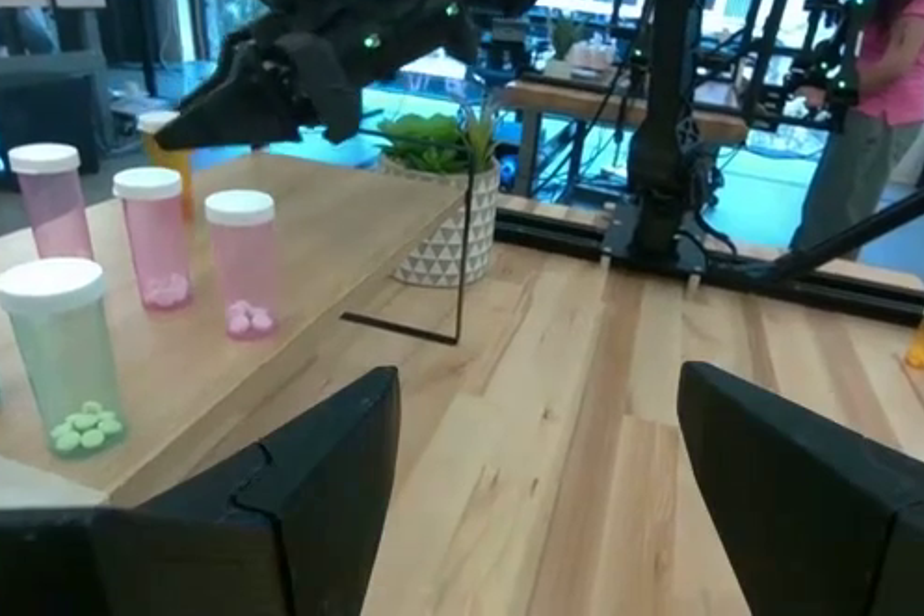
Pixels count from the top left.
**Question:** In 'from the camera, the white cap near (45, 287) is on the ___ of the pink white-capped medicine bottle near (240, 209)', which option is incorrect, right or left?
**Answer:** right

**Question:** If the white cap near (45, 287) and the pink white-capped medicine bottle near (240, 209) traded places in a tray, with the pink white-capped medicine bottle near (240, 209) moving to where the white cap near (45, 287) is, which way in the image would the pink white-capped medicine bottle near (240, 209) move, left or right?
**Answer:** left

